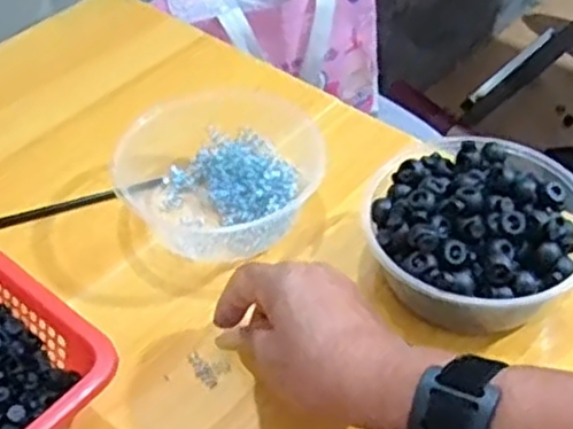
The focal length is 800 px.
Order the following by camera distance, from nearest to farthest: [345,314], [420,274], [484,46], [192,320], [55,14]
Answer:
[345,314]
[420,274]
[192,320]
[55,14]
[484,46]

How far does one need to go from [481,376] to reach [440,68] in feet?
3.85

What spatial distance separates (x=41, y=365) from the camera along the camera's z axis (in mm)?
436

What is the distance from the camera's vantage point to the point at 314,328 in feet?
1.32

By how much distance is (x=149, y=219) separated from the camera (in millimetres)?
532

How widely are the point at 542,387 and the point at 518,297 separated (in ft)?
0.36

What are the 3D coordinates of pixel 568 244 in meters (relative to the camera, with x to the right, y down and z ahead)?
(0.175, 0.019, 0.495)

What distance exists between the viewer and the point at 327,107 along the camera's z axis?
66.0 cm

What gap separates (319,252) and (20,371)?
0.726 feet

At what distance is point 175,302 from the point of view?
1.725 feet

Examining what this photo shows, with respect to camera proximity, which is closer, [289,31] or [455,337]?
[455,337]

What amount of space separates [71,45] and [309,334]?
448 mm

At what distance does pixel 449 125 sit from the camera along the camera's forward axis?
121.1 centimetres

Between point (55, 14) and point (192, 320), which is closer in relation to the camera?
point (192, 320)

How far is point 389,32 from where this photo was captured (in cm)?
132.1

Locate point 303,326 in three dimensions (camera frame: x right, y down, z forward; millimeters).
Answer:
(9, 57, 403)

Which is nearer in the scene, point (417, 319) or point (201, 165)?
point (417, 319)

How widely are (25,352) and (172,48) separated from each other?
0.38 metres

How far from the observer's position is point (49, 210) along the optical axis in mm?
570

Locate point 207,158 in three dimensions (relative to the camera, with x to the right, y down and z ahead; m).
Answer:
(-0.060, -0.042, 0.597)

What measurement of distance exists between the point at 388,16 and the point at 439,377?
3.343 ft

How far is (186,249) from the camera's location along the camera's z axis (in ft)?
1.79

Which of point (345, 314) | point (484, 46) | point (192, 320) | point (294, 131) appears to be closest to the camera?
point (345, 314)
